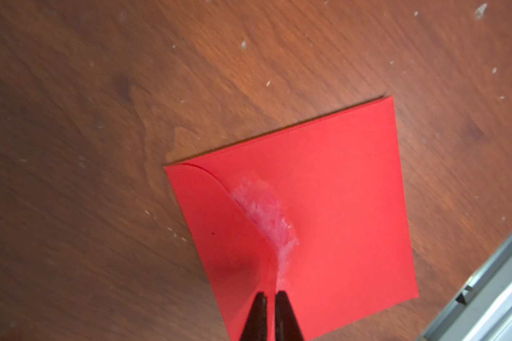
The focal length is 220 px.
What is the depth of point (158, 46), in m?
0.092
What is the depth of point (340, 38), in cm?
10.1
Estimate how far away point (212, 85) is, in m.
0.098
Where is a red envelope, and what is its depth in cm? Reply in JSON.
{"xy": [293, 206], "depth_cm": 11.0}
